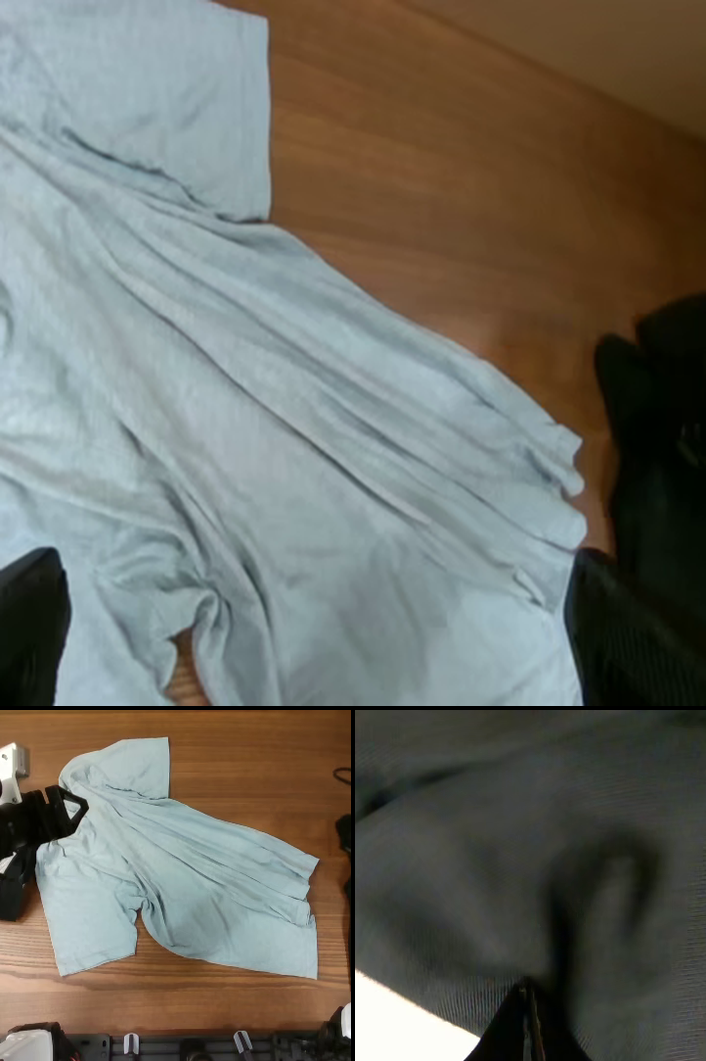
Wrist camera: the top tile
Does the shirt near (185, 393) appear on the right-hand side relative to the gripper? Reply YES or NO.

NO.

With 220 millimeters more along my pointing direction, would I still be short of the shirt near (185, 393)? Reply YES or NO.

YES.

